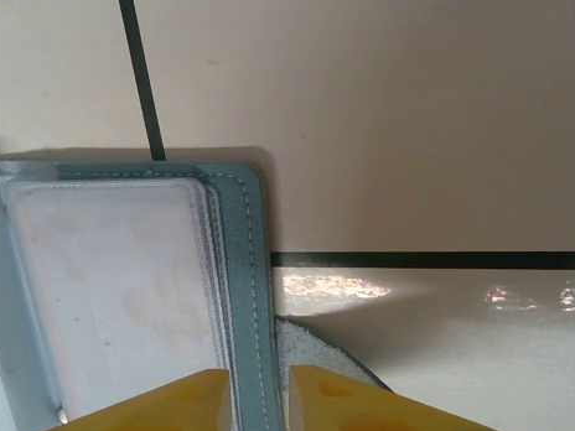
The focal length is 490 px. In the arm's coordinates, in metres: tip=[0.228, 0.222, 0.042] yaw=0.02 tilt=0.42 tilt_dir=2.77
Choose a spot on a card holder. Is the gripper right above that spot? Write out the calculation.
Card holder: at (239, 282)
Where the gripper would land: (308, 314)
Error right in the image ≈ -0.017 m
Error up in the image ≈ 0.007 m
Image right, in the arm's axes = (cos(yaw), sin(yaw)) = (cos(0.02), sin(0.02)) = (1.000, 0.020)
Image up, in the arm's axes = (-sin(yaw), cos(yaw)) = (-0.020, 1.000)
Move = error right · image right + error up · image up = -0.017 · (1.000, 0.020) + 0.007 · (-0.020, 1.000) = (-0.017, 0.007) m
Goal = tip + move = (0.228, 0.222) + (-0.017, 0.007) = (0.211, 0.229) m
Distance to move = √((-0.017)² + 0.007²) = 0.018 m
Lined up (within 0.02 m)? 0.018 < 0.02, so yes
